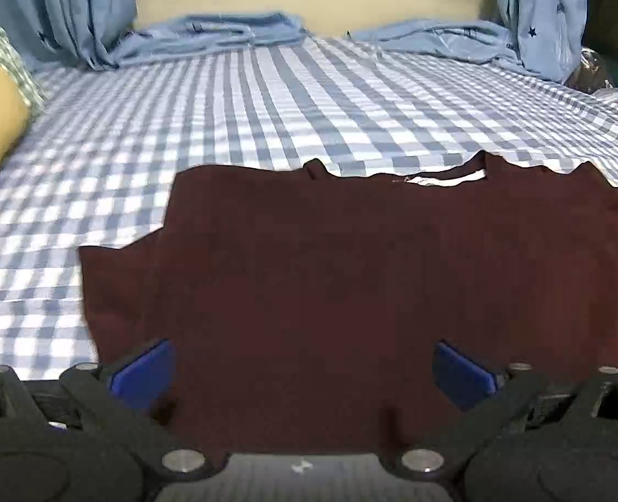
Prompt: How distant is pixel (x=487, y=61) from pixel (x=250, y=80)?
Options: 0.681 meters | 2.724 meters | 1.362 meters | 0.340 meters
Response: 0.681 meters

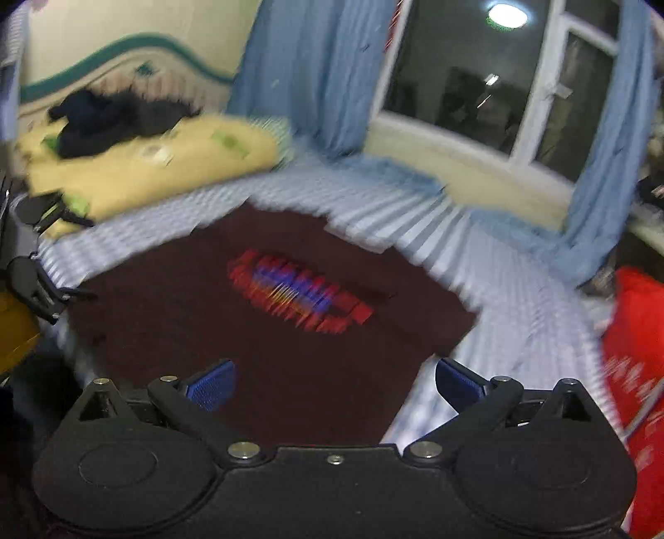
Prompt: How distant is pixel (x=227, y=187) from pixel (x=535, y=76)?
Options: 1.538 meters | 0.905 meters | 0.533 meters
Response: 1.538 meters

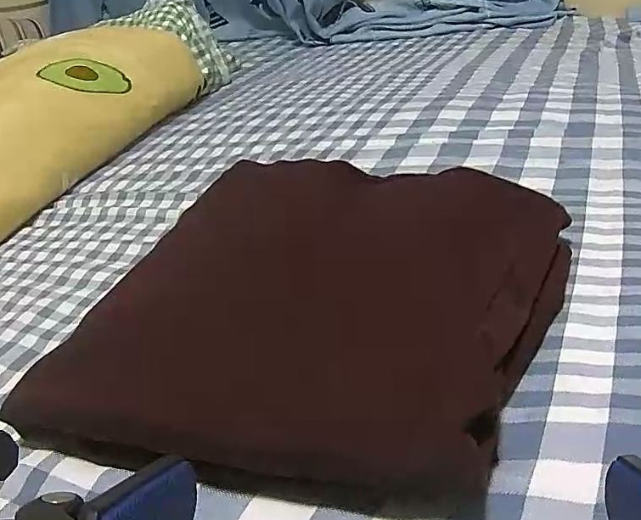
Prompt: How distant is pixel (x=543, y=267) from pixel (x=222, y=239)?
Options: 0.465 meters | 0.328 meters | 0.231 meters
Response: 0.231 meters

